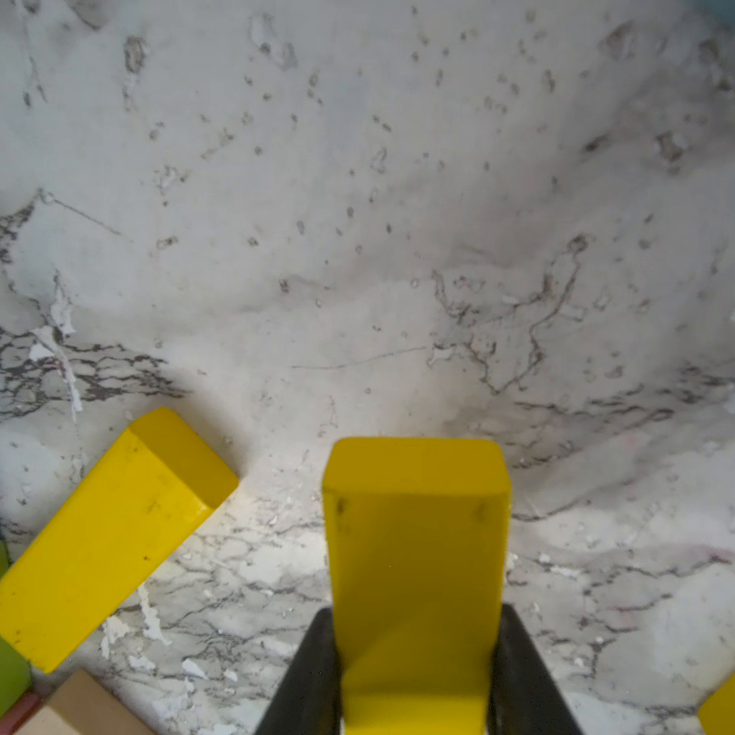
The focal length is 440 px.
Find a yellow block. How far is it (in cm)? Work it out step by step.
Location: (160, 482)
Opposite edges: (65, 503), (143, 581)
Apparent size = √((143 - 65)² + (581 - 503)²) = 110 px
Real size ≈ 2.9 cm
Depth = focal length × real size / apparent size = 440 × 2.9 / 110 = 11.6 cm
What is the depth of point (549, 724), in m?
0.06
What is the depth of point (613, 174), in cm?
9.2
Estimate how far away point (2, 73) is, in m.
0.10
